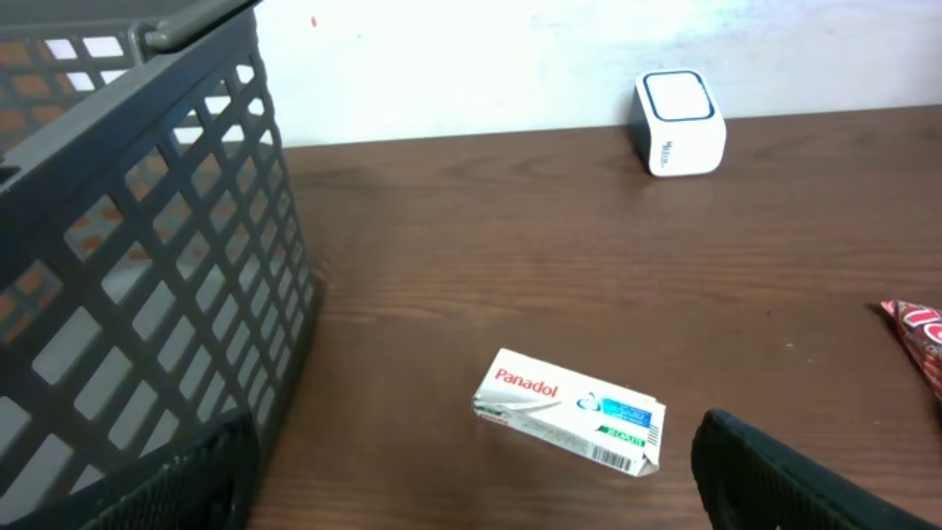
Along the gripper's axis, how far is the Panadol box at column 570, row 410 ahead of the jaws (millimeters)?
186 millimeters
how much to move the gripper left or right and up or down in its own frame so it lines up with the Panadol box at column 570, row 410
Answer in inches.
right by 2.6 inches / down by 6.5 inches
